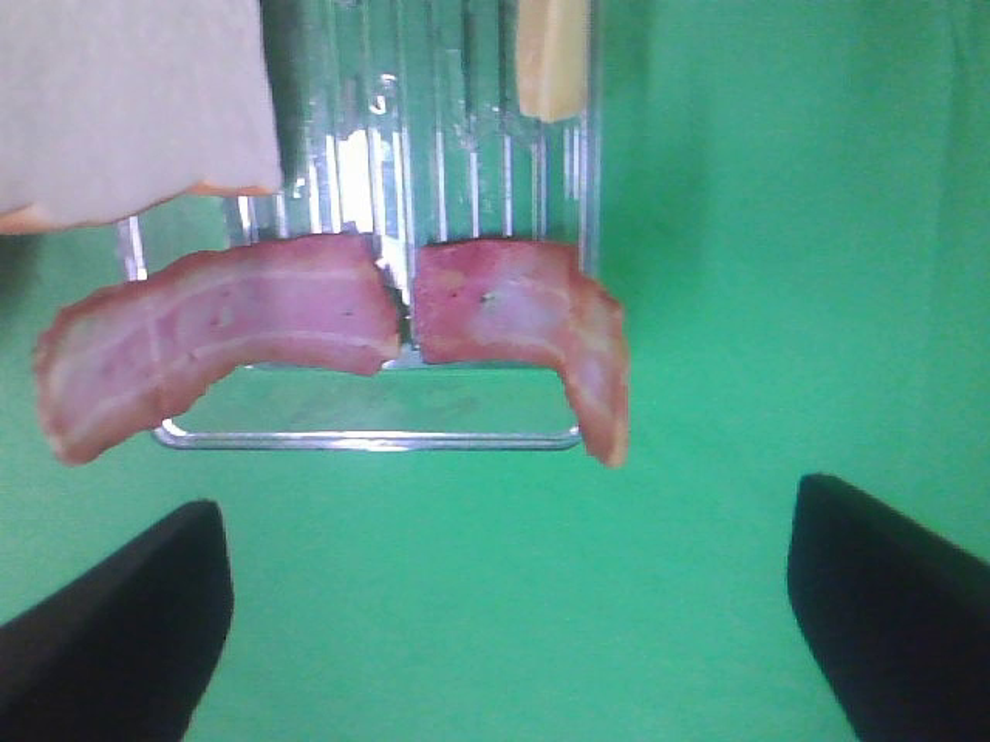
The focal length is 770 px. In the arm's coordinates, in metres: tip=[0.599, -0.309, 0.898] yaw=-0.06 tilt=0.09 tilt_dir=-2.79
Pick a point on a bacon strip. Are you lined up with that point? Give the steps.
Bacon strip: at (126, 359)
Where the gripper would land: (523, 265)
Offset right in the picture ≈ -0.108 m
Offset up in the picture ≈ -0.014 m
Picture right, in the arm's axes = (cos(yaw), sin(yaw)) = (cos(-0.06), sin(-0.06)) = (0.998, -0.060)
Picture up, in the arm's axes = (-sin(yaw), cos(yaw)) = (0.060, 0.998)
Move = offset right × picture right + offset up × picture up = -0.108 × (0.998, -0.060) + (-0.014) × (0.060, 0.998) = (-0.109, -0.007) m
Goal = tip + move = (0.599, -0.309) + (-0.109, -0.007) = (0.490, -0.316) m
Length of the move = √((-0.109)² + (-0.007)²) = 0.109 m
Lined up (within 0.02 m)? 0.109 ≥ 0.02, so no
